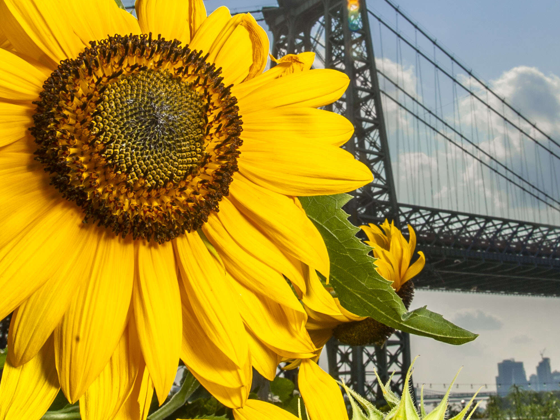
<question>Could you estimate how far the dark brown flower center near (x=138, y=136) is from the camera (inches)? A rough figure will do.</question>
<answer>Approximately 13 in.</answer>
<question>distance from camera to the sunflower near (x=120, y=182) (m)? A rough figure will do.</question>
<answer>Approximately 0.32 m.</answer>
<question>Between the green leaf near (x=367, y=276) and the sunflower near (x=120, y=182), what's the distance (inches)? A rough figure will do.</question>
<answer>Approximately 4 in.</answer>
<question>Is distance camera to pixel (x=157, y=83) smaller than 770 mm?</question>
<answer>Yes.</answer>
